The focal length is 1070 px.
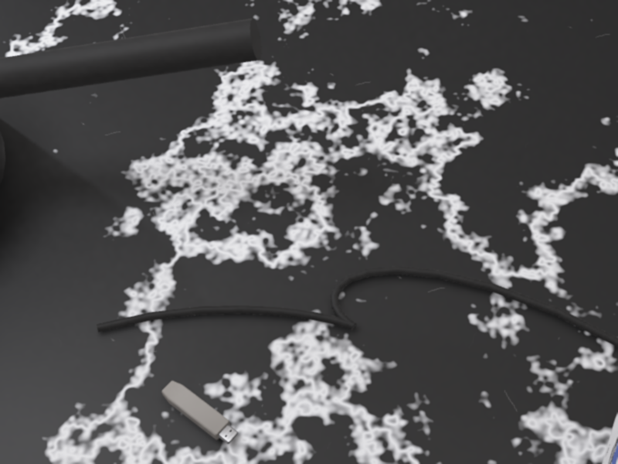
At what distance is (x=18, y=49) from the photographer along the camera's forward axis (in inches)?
28.84

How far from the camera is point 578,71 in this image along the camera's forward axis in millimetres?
697

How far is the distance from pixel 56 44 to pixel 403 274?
30.0 cm

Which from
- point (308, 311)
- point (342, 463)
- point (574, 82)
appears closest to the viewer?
point (342, 463)

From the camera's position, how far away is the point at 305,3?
74.6 cm

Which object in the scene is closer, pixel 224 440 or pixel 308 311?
pixel 224 440

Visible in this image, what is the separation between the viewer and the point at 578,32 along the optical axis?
2.355 ft

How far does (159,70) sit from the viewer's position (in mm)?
570

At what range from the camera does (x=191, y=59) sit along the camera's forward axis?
56.3 centimetres

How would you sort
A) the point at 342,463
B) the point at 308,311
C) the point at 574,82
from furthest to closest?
1. the point at 574,82
2. the point at 308,311
3. the point at 342,463

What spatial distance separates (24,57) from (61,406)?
0.189 metres

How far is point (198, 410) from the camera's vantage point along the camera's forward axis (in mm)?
560

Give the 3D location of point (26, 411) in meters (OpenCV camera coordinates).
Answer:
(-0.150, 0.095, 0.571)

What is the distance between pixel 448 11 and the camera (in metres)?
0.735

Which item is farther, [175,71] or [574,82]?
[574,82]

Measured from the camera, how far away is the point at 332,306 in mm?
597

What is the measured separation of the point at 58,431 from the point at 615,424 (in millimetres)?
285

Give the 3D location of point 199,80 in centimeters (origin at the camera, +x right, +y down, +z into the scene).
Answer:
(-7.2, -9.9, 70.8)

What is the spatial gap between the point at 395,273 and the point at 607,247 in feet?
0.405

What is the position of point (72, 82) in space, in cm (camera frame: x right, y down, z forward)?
(-12.8, -8.1, 58.0)

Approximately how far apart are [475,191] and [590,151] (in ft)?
0.256

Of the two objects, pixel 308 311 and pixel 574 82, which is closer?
pixel 308 311

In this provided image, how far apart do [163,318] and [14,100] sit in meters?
0.204
